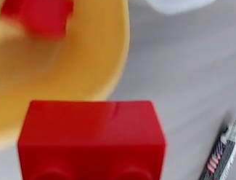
- Given pixel (126, 111) and the yellow container at pixel (101, 69), return the one farther from the camera.
- the yellow container at pixel (101, 69)
- Given pixel (208, 74) and the red lego at pixel (91, 170), return the one farther from the camera.
- pixel (208, 74)
- Given pixel (127, 146) and pixel (97, 75), return the one farther from the camera.
- pixel (97, 75)
- Given pixel (27, 95) and pixel (175, 24), return the one farther from the camera.
- pixel (175, 24)
- Can you tell if pixel (86, 35) is more than 18 cm away from the camera?
- yes
- Estimate the real-world distance between the red lego at pixel (91, 170) and the yellow container at pixel (101, 69).
- 15.8 cm
- How far is pixel (86, 35) away from pixel (175, 24)?
- 17.4 cm
